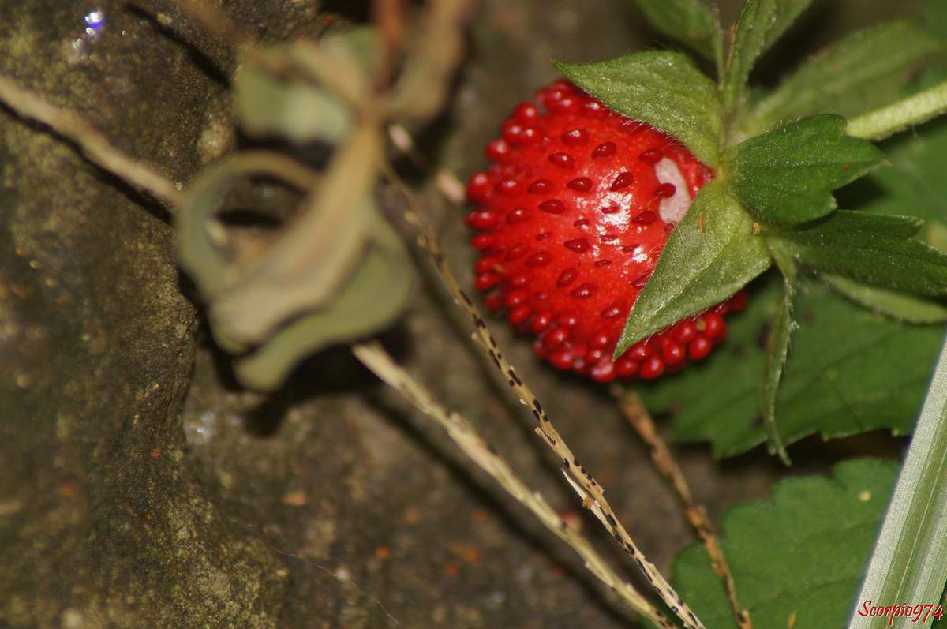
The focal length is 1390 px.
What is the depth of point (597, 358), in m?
0.059
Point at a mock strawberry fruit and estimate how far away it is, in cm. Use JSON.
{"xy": [586, 231], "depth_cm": 5.6}
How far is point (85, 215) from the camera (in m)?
0.051
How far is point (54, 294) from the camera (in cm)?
5.0
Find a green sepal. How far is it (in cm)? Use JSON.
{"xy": [698, 265], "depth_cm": 5.4}
